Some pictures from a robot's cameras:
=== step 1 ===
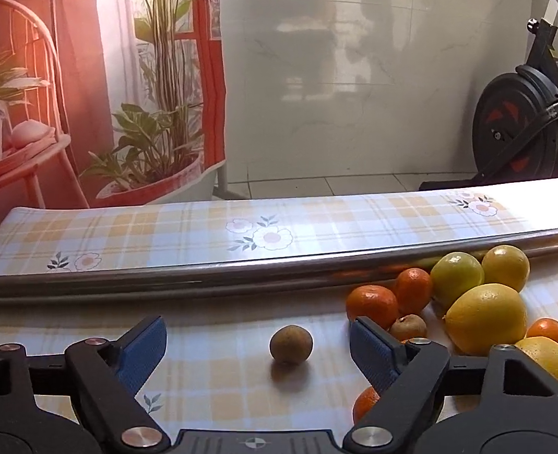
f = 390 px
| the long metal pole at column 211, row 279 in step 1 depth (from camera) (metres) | 0.296 |
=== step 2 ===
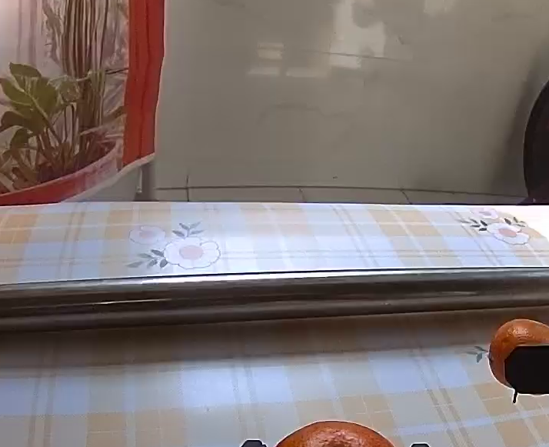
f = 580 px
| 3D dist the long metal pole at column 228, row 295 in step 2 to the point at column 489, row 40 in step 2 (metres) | 1.354 |
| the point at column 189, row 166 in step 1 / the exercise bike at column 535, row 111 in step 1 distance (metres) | 1.090 |
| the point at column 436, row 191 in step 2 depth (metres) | 1.625 |
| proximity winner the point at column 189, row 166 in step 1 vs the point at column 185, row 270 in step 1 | point at column 185, row 270 in step 1 |
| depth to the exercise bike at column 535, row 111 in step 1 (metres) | 1.010 |
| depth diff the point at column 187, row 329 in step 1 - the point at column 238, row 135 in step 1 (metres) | -1.076 |
